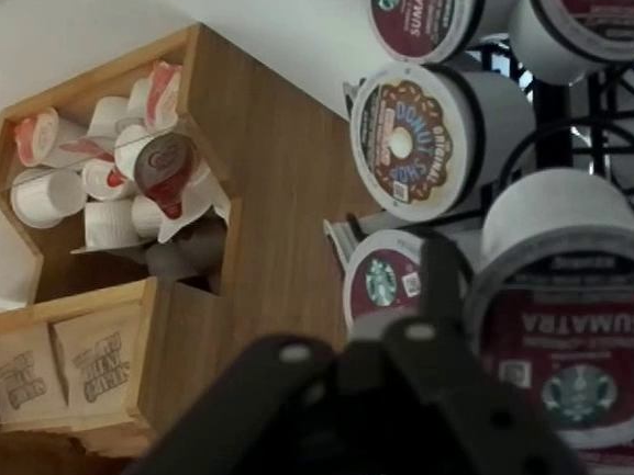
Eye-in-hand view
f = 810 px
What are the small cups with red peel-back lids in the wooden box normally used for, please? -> Holding single servings of coffee creamer
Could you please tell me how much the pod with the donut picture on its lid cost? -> I can't tell what that pod cost from the photo.
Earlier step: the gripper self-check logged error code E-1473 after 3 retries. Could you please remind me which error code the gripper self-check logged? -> The gripper self-check logged error code E-1473.
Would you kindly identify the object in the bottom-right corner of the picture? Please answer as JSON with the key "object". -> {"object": "coffee pod"}
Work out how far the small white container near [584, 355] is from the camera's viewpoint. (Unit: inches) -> 5.8
